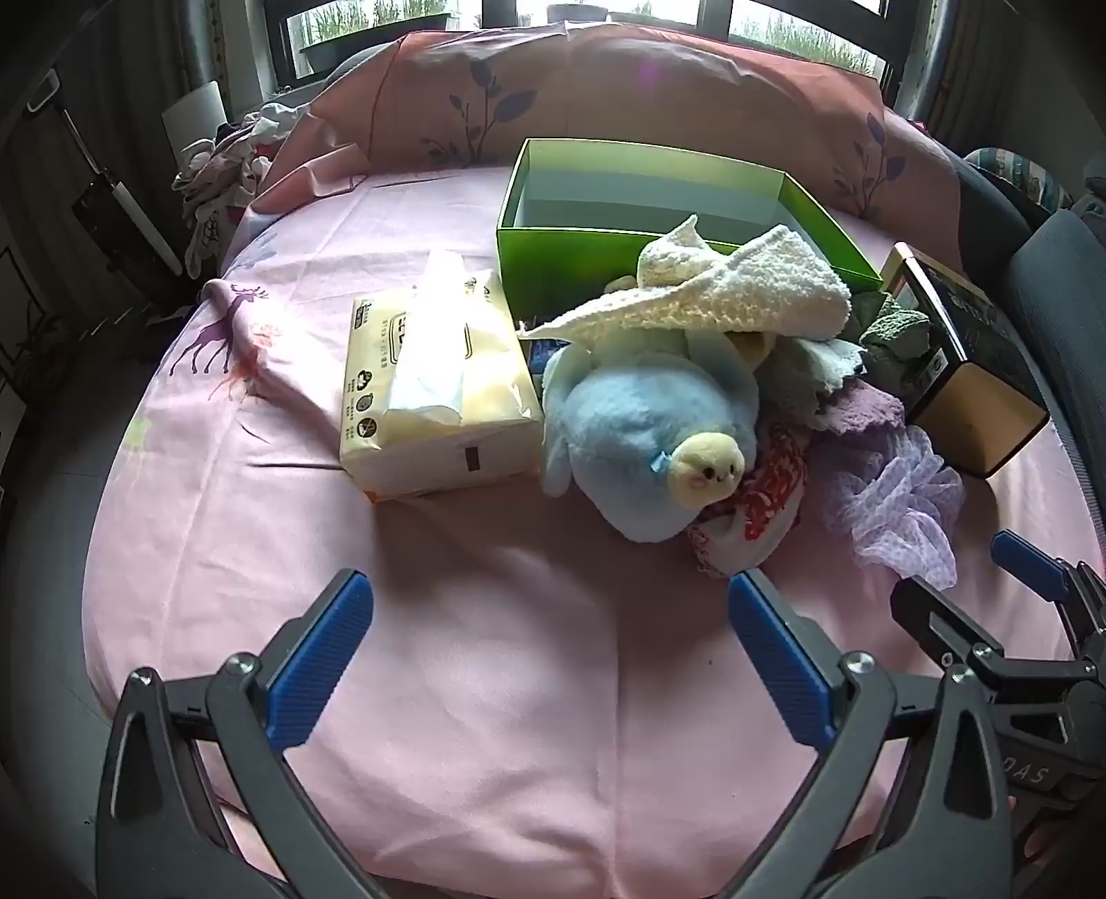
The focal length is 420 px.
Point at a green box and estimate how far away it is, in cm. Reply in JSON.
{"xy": [581, 210], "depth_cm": 36.4}
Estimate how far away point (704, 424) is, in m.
0.136
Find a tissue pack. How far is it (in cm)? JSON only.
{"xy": [439, 404], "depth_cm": 16.1}
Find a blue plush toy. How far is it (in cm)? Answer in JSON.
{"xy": [650, 416], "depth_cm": 13.8}
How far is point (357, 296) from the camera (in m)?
0.295
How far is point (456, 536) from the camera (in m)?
0.194
